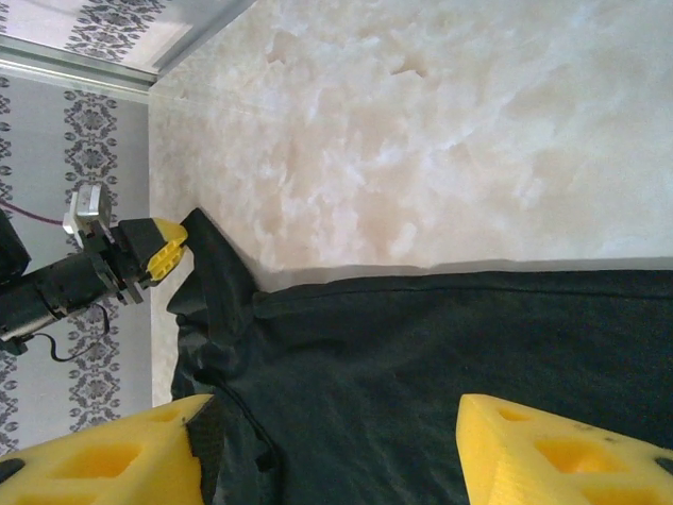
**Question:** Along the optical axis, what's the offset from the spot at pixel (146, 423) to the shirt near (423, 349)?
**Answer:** About 17.0 centimetres further away.

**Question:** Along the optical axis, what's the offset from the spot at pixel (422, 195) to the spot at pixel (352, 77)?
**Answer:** About 4.4 centimetres further away.

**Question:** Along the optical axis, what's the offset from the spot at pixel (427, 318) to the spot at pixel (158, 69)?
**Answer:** About 36.7 centimetres further away.

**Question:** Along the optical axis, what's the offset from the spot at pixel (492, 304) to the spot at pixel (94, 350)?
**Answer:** About 43.1 centimetres further away.

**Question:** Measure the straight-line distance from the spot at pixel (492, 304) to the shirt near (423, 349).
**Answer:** About 5.3 centimetres, straight-line.

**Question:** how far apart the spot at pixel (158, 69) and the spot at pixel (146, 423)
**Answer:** Straight line: 65.1 centimetres.

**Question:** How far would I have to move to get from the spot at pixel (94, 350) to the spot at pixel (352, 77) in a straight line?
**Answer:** About 59.0 centimetres apart.

